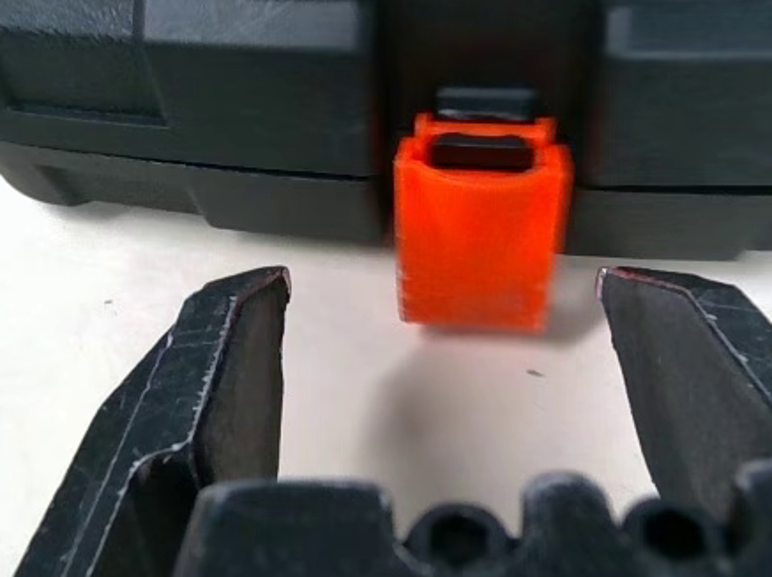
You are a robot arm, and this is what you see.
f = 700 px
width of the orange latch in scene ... 26 millimetres
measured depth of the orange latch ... 103 millimetres
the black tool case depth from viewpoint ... 95 millimetres
